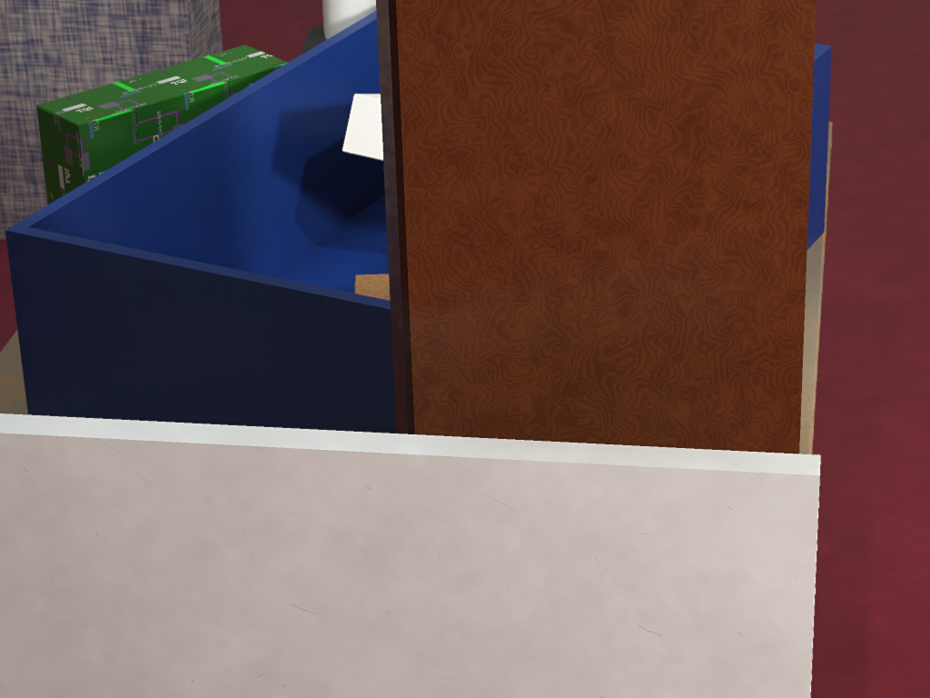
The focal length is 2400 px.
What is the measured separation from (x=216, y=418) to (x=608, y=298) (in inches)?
21.41

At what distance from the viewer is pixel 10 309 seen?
11.601ft

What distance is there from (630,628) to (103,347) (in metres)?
0.64

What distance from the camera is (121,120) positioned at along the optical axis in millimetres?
1962

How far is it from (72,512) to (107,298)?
49.8cm

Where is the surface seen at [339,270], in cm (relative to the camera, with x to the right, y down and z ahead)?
(-10.7, -6.7, 203.7)

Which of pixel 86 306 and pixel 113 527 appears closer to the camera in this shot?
pixel 113 527

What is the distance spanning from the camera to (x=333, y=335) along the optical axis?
5.274 ft

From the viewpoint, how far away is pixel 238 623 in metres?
1.22

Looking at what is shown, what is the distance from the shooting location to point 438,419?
123.4 centimetres

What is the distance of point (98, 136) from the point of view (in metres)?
1.95

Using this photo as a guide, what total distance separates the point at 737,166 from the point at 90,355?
0.68 m

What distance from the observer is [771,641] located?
1179 mm

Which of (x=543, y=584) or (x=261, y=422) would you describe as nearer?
(x=543, y=584)

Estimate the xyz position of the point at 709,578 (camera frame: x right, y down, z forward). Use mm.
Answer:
(119, 111, 1168)

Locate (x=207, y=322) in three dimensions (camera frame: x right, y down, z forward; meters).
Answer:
(-0.177, -0.018, 1.656)

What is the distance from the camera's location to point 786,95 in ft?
3.83

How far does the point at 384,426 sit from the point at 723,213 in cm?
47.8

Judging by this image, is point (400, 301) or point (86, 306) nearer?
point (400, 301)

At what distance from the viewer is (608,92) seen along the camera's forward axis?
1161mm

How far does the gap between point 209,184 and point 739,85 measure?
824mm
